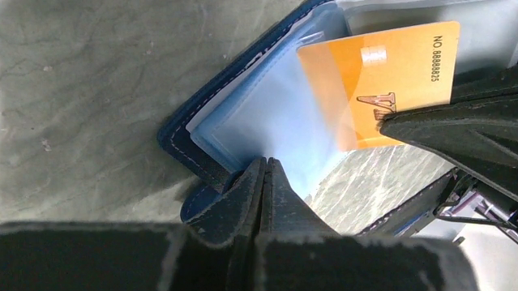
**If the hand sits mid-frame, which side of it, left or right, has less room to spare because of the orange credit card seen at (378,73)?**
Right.

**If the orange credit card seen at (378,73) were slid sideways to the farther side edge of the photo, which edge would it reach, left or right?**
Left.

